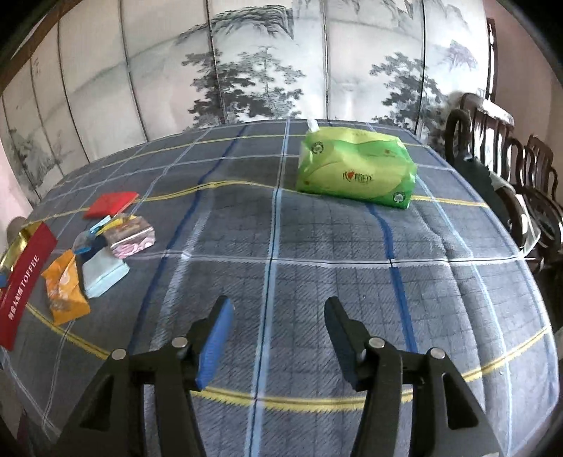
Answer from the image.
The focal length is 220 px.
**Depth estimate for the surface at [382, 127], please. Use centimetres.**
45.8

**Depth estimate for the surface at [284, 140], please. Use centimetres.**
38.2

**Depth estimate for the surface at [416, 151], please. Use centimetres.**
34.6

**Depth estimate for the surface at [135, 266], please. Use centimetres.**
18.4

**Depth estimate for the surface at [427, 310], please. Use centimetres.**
13.4

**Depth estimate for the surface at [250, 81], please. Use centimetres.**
76.3

